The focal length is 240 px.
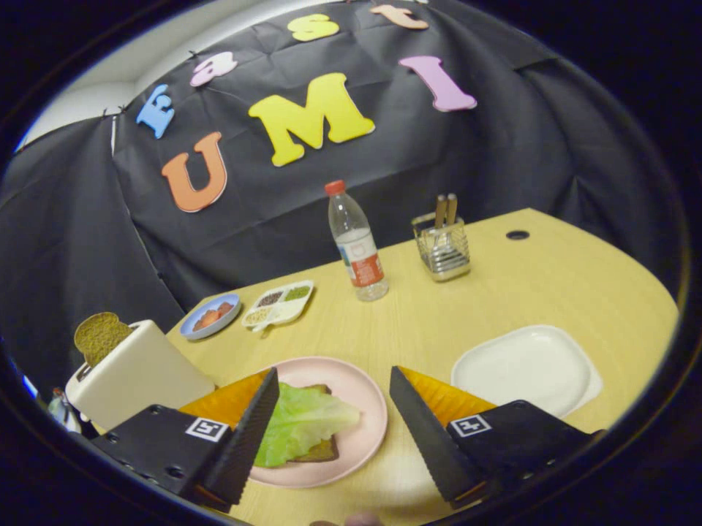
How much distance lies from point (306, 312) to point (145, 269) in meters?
0.859

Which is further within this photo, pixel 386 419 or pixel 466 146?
pixel 466 146

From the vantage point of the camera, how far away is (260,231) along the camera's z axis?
2.576ft

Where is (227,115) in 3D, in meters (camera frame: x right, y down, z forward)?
(-0.451, -0.646, 0.615)

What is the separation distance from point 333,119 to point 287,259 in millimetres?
587

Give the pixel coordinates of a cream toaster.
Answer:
[137,376]

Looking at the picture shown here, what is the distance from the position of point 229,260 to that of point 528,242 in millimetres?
952

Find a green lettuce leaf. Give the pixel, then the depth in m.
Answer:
[302,427], 0.162 m

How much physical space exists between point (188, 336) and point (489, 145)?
1130 millimetres

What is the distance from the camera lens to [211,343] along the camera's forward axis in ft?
1.450

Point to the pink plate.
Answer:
(356, 394)

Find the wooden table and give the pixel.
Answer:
[450, 314]

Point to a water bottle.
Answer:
(358, 245)

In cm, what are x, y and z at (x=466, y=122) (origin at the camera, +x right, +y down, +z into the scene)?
(39.7, -54.6, 58.1)

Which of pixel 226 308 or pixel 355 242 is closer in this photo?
pixel 355 242

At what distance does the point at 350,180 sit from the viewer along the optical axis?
70.8 centimetres

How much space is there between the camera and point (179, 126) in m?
0.612

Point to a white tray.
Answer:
(526,369)

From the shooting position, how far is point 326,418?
0.579 feet

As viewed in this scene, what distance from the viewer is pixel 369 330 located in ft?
1.126

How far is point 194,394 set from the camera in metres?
0.222

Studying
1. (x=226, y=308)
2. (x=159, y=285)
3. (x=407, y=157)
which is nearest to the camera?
(x=226, y=308)

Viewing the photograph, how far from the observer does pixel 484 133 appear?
0.587 meters
